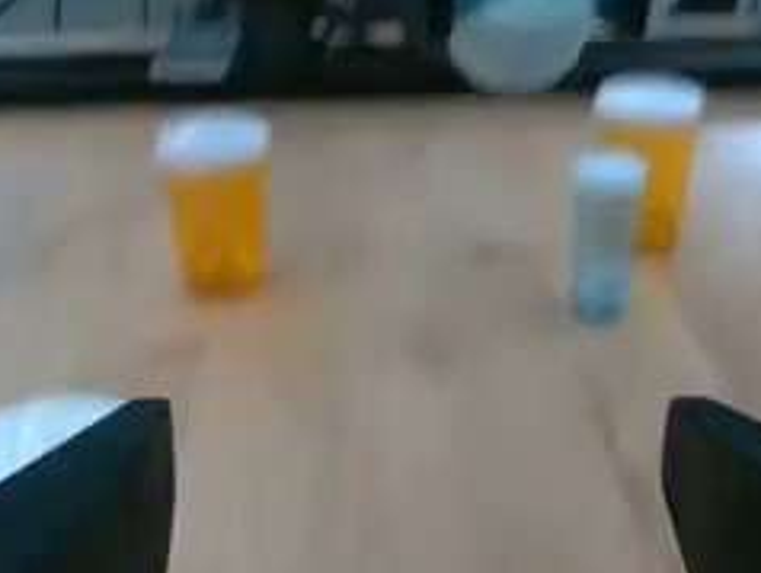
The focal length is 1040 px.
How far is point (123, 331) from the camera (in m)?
0.41
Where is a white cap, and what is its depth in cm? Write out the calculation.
Location: (212, 142)
Endpoints: (158, 142), (270, 142)
Size in pixels = 270 - 158 = 112 px
True size ≈ 4.6 cm
Distance from the camera = focal length × true size / size in pixels = 1040 × 4.6 / 112 = 42.7 cm
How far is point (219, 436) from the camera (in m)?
0.35
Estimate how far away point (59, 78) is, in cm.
66.2
